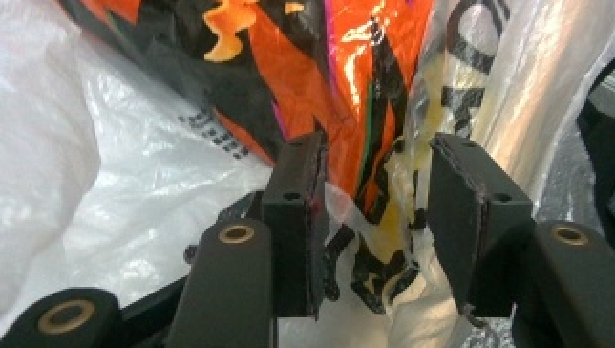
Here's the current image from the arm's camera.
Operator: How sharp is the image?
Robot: It is somewhat soft and grainy, with fine details blurred.
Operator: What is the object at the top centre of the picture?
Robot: A shiny orange and black snack bag
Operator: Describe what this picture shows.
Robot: Two black gripper fingers reach towards crinkled plastic packaging, including a shiny orange and black bag and clear and white plastic.
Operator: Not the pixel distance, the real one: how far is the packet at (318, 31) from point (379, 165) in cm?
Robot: Roughly 4.6 centimeters.
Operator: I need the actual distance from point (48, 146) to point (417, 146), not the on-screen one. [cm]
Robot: Roughly 13.8 centimeters.
